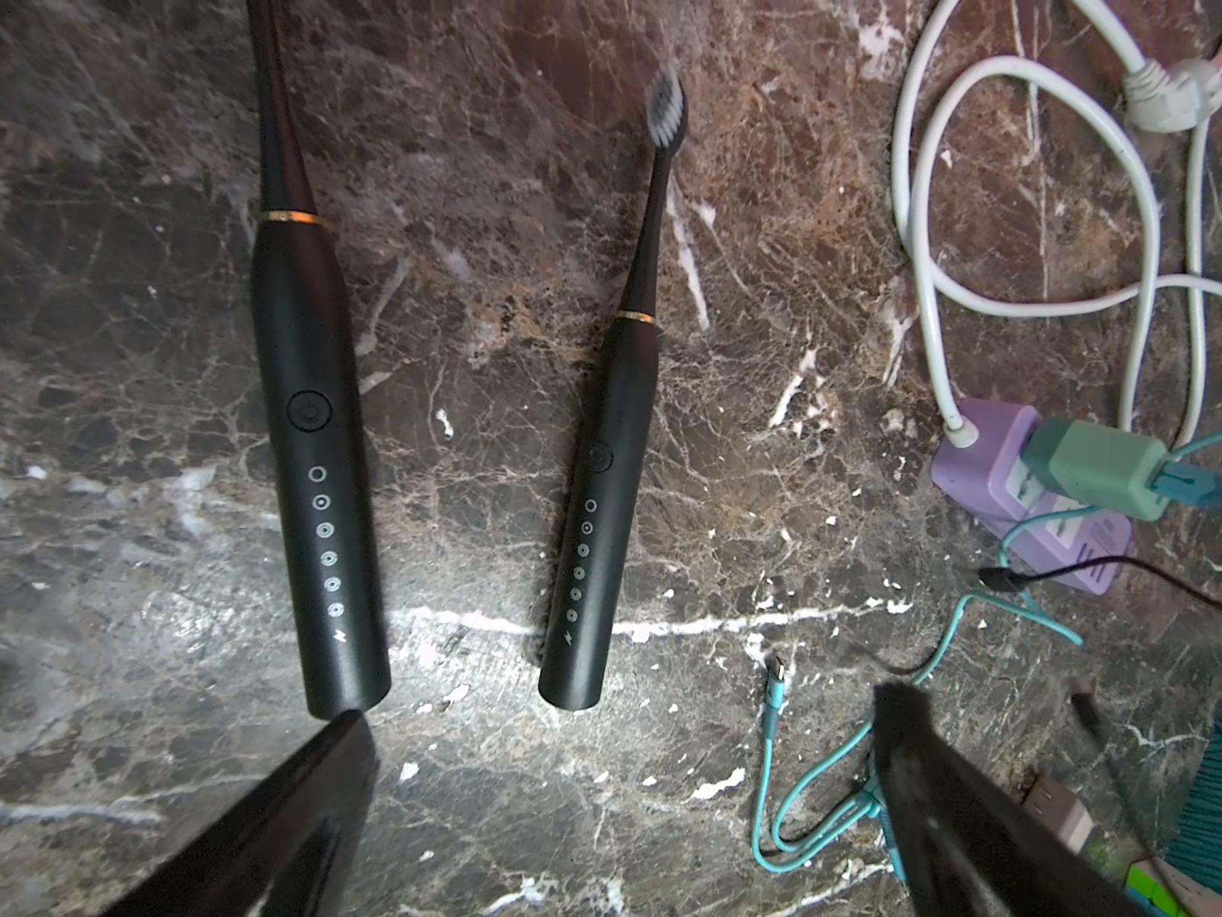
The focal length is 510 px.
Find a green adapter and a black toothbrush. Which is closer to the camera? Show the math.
Green adapter: pixel (1090, 463), depth ≈ 23.8 cm
Black toothbrush: pixel (616, 415), depth ≈ 17.9 cm
Compare the depths: 17.9 < 23.8
Closer to the camera: black toothbrush
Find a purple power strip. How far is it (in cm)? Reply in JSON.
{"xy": [983, 475], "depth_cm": 26.1}
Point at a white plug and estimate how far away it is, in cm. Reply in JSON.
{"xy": [1171, 100], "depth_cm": 28.9}
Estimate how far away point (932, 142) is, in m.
0.233
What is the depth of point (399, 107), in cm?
15.6
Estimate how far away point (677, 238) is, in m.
0.201
